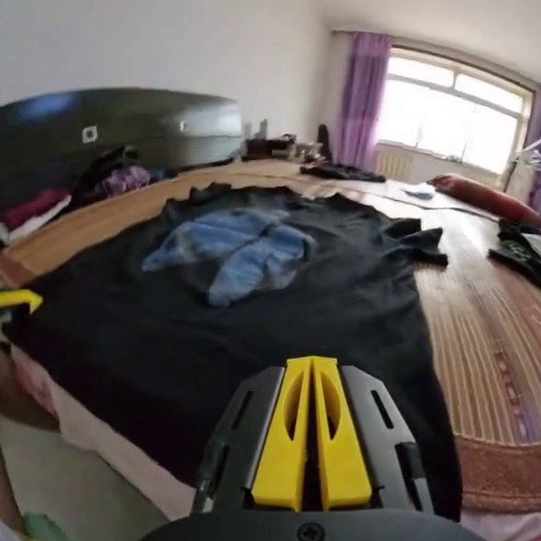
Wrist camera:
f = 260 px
For this image, determine the depth of point (251, 317). 313 millimetres
Is it more than 240 millimetres from the camera to point (450, 247)? Yes
What's the z-distance of point (287, 506) from the camera? 45 millimetres
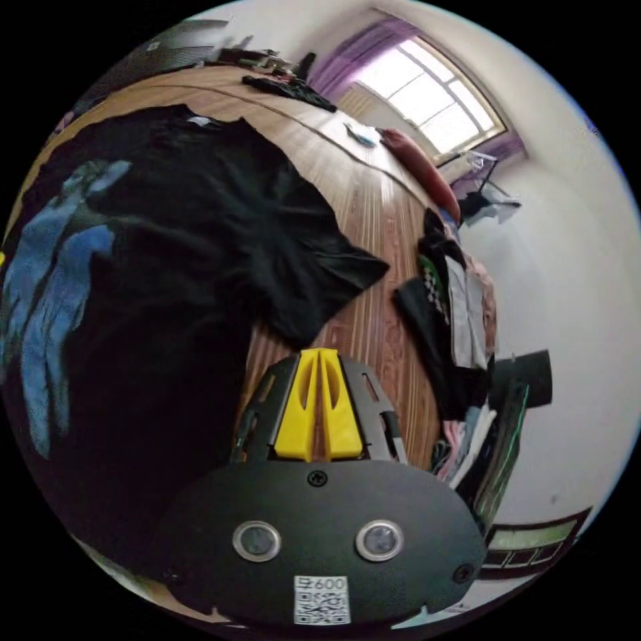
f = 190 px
For this image, determine the depth of point (242, 201). 250 millimetres
Is it more than 160 millimetres from the camera to point (250, 240)? Yes
What's the z-distance of point (433, 350) from the camera? 354 millimetres
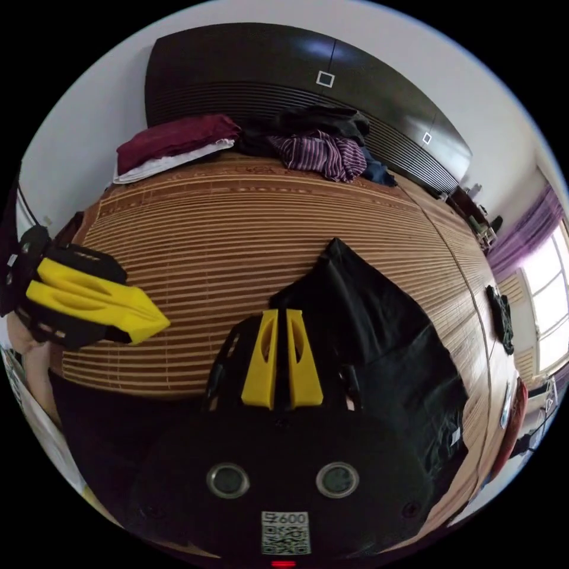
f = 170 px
For this image, determine the depth of point (272, 153). 434 millimetres
Is it more than 720 millimetres from the camera to point (299, 195)? No
What's the z-distance of point (276, 216) from the camera? 308 millimetres
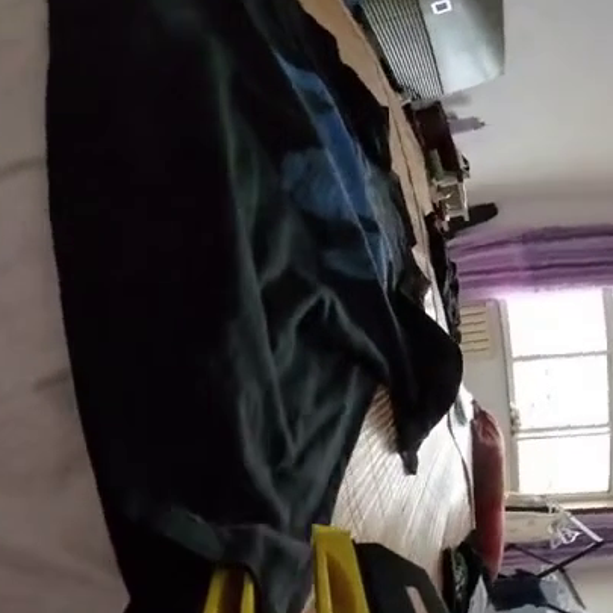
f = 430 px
For this image, determine the depth of point (432, 536). 637 millimetres
Is it more than 10000 millimetres from the camera to point (501, 273)? No
What's the z-distance of point (538, 344) from the camera? 4519 millimetres
